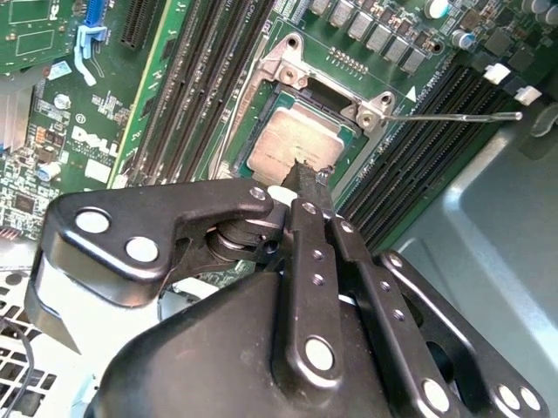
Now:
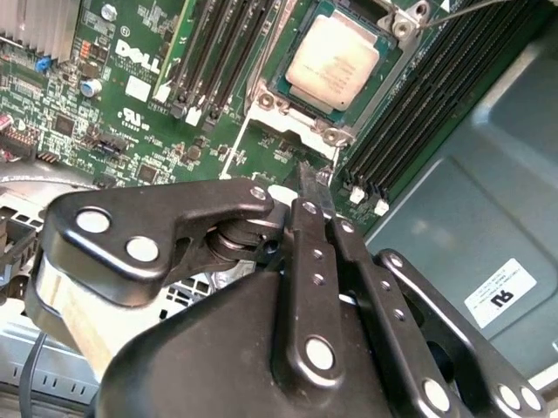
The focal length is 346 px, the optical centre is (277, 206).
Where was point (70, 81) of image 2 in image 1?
[27, 163]
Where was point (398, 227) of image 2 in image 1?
hidden
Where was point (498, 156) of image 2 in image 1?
[464, 254]
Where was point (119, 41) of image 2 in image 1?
[75, 127]
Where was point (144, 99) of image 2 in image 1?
[104, 180]
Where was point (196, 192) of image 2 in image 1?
on the gripper
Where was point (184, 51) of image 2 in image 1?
[142, 137]
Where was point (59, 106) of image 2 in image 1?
[18, 186]
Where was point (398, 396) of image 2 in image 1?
on the gripper
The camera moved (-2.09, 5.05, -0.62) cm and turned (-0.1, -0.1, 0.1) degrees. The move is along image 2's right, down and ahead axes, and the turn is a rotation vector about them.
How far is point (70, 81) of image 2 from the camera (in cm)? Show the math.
Match in image 1: (27, 163)
Lens distortion: small
With the camera's turn undone = (27, 163) rotated by (0.1, 0.1, -0.1) degrees = (28, 163)
Shift in y = 163 - 81 = 82 px
Pixels from centre = 163 - 206 = -43 px
Depth = (focal length × move down - pixels from centre × move ahead) / shift = (346 × 5.05 - (-43) × (-0.62)) / 82 = (1747.3 - 26.66) / 82 = 1720.64 / 82 = 21.0 cm
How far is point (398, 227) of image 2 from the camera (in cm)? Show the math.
Match in image 1: hidden, so can't triangulate
Estimated depth ≈ 23.5 cm
